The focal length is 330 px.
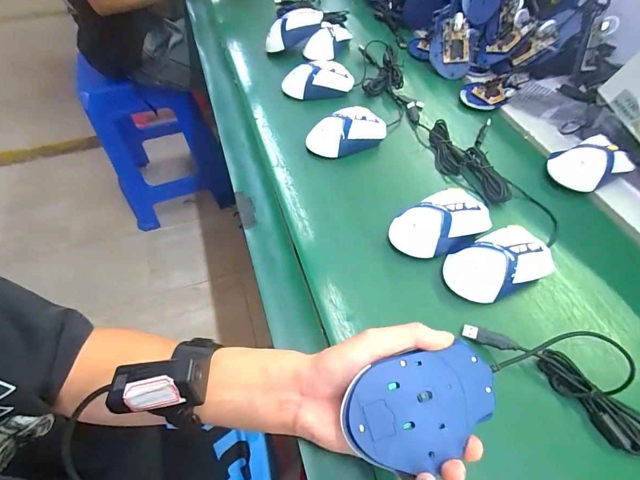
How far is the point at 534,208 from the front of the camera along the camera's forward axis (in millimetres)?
453

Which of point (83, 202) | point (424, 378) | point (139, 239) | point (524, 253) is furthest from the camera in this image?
point (83, 202)

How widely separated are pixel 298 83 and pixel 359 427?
0.542 metres

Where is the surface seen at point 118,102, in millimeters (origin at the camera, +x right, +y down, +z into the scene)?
(-666, -453, 1056)

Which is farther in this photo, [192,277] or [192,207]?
[192,207]

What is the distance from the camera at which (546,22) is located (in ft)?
2.048

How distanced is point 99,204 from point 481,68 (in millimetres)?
1609

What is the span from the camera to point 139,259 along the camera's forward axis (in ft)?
4.411

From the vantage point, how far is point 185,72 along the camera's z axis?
0.996 m

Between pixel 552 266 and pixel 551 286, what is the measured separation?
2.3 centimetres

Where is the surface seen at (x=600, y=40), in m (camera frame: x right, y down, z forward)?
(0.529, -0.377, 0.630)

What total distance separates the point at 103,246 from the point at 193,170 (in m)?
0.517

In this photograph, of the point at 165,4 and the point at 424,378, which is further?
the point at 165,4

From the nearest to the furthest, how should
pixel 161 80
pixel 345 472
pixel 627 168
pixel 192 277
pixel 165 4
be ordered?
pixel 345 472, pixel 627 168, pixel 165 4, pixel 161 80, pixel 192 277

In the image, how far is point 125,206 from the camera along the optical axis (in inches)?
57.27

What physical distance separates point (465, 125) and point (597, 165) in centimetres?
19.2

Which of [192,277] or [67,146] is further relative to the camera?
[67,146]

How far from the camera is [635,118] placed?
1.515 feet

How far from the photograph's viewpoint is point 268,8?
89.2 cm

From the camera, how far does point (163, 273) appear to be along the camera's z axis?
1.283 m

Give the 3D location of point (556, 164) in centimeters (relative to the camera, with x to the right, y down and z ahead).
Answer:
(34.1, -10.9, 48.3)

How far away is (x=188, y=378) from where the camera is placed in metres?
0.224

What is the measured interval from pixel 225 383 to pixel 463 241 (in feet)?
0.952
